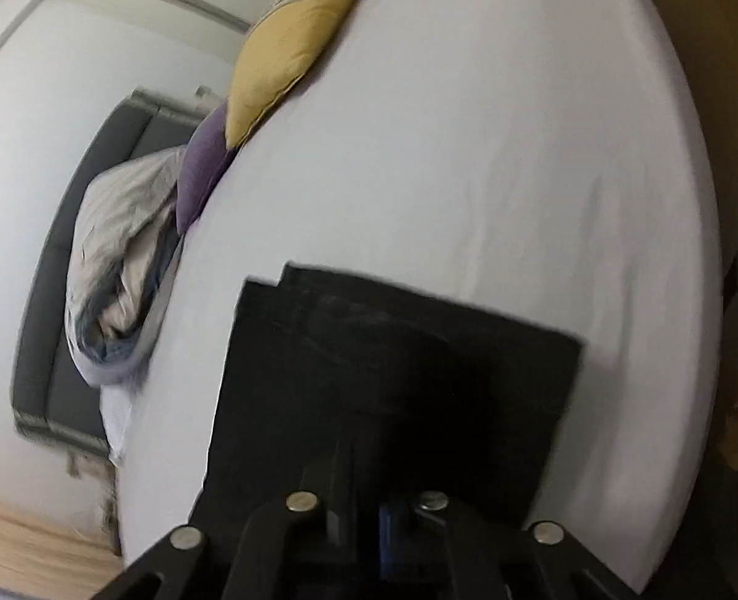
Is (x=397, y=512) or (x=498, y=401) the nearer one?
(x=397, y=512)

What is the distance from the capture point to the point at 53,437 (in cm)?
145.5

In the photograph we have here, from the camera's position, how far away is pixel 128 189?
3.528 ft

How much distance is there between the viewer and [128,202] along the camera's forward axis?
105.5cm

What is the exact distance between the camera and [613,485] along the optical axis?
0.10 meters

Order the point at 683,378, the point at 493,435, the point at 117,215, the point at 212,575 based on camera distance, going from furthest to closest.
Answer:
the point at 117,215, the point at 493,435, the point at 683,378, the point at 212,575

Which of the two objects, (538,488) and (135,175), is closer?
(538,488)

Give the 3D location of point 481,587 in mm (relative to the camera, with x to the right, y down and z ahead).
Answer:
(20, 49, 50)

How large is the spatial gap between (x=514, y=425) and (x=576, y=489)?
0.03 meters

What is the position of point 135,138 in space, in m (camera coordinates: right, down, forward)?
(-1.392, -1.005, 1.826)

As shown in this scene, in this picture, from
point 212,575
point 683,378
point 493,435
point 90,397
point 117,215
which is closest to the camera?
point 212,575

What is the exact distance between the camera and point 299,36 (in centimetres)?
55.4

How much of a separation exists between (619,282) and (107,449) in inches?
89.36

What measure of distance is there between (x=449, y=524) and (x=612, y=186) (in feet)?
0.49

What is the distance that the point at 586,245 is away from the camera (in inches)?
5.47

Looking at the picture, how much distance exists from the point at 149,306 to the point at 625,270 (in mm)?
1173

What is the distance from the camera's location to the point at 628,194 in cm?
12.9

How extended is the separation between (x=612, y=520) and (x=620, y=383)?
4.8cm

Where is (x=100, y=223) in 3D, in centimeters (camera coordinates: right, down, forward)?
(-87.6, -27.0, 100.5)

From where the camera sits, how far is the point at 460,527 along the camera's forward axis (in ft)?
0.23

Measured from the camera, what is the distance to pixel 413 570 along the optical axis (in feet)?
0.20

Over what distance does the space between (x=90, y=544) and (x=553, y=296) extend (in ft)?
8.46

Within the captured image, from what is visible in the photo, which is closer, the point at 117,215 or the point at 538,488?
the point at 538,488
